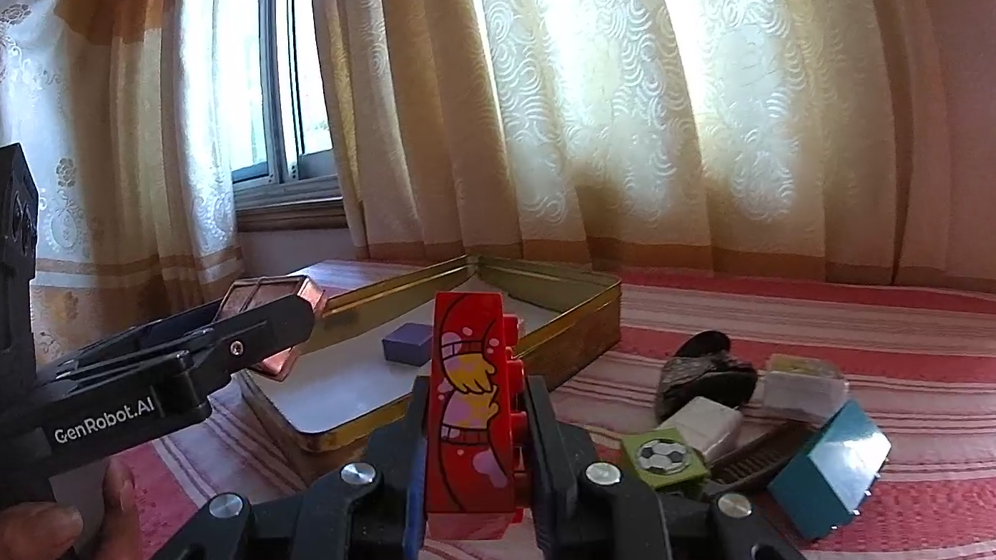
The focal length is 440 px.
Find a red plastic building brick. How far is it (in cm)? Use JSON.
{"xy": [475, 430], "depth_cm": 9.5}
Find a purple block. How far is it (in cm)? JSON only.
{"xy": [407, 346], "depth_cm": 34.8}
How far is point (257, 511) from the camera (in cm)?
6.8
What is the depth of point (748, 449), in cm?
18.6
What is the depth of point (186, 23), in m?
0.744
